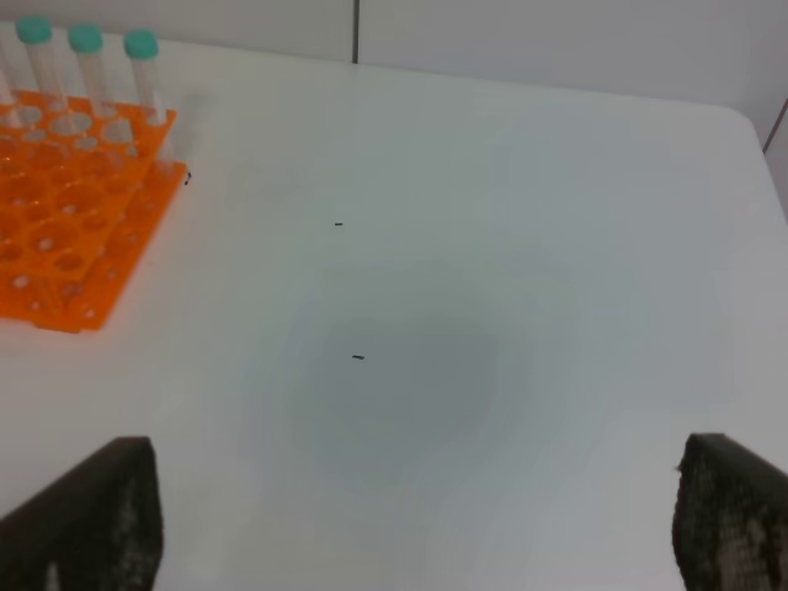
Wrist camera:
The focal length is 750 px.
Straight-line range from the fingertips to the rack at [60, 222]: 41 centimetres.
